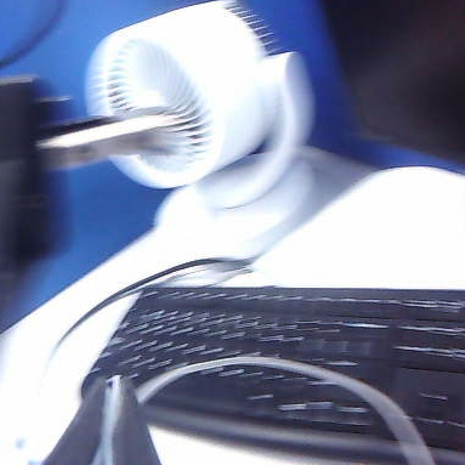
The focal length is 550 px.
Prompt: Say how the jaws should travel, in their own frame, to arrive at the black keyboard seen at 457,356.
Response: Right: 8.2 in, then down: 9.0 in, then forward: 8.0 in

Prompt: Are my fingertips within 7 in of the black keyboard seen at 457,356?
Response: Nope

